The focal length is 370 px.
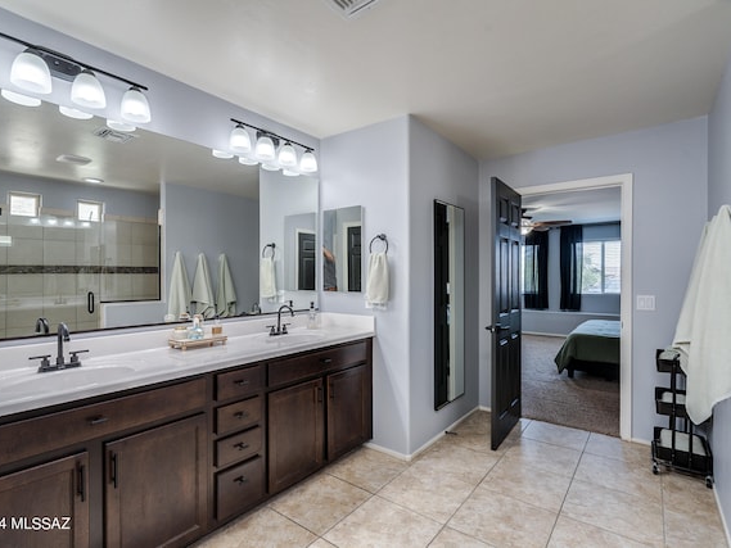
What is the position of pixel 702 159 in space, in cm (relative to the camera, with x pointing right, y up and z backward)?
(247, 84, -270)

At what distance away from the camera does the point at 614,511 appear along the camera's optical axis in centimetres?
207

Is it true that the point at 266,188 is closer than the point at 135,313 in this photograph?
No

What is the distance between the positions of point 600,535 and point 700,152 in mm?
2699

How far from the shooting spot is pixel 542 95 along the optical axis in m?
2.38

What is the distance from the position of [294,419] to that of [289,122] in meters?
2.12

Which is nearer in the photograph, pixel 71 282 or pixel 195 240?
pixel 71 282

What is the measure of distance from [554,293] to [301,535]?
7774 mm

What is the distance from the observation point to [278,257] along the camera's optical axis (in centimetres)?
292

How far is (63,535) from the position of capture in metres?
1.39

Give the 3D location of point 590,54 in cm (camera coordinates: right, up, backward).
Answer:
(117, 115, -193)

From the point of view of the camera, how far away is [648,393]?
2886mm

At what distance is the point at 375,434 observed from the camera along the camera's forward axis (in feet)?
9.40

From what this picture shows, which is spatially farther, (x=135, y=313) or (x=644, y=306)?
(x=644, y=306)

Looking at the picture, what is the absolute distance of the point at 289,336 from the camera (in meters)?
2.61

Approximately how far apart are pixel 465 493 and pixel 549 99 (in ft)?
8.40

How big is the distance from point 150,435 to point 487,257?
3109 mm

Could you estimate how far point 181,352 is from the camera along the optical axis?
2.09 m

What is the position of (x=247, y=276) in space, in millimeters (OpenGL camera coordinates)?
(-846, -19, -2696)

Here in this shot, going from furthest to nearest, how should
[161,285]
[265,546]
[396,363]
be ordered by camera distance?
[396,363], [161,285], [265,546]

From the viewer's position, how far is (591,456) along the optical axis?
8.92 feet

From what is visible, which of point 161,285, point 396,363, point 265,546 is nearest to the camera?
point 265,546

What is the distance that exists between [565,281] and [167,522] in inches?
321
